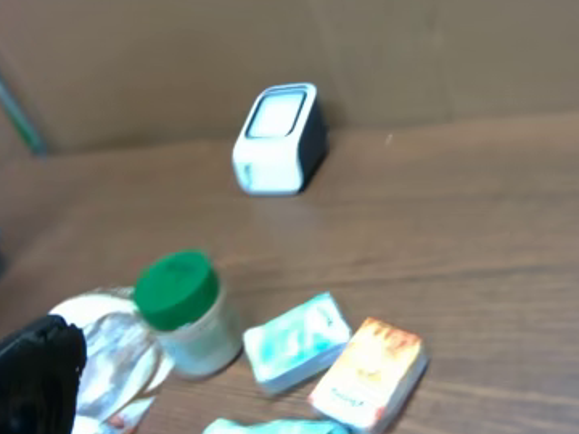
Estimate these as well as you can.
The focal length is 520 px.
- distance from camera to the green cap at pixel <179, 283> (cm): 40.2
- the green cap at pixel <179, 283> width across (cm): 6.1
